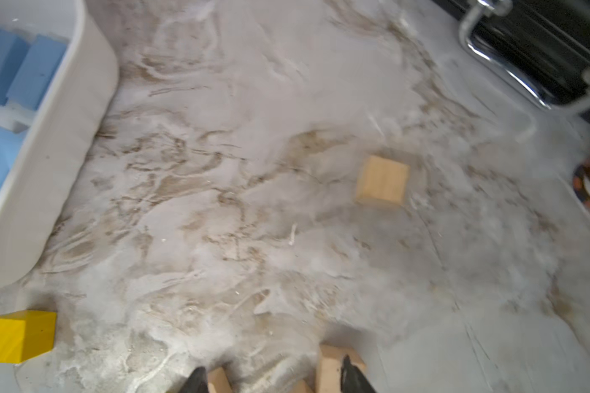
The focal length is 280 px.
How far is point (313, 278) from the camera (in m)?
0.234
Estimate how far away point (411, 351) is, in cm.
22.4
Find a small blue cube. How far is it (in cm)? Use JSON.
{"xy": [41, 62], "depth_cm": 25.1}
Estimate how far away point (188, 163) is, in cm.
25.0
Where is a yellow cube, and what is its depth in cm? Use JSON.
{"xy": [22, 331], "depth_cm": 21.1}
